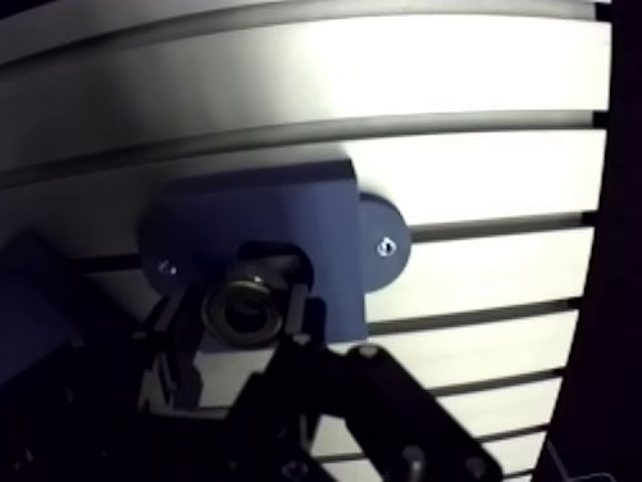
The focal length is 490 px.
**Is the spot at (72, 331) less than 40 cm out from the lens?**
yes

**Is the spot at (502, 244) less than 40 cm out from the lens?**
yes

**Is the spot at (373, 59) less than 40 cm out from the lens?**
yes

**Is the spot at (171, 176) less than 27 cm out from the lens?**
yes

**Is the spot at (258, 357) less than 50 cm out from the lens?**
yes

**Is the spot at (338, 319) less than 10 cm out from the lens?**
no

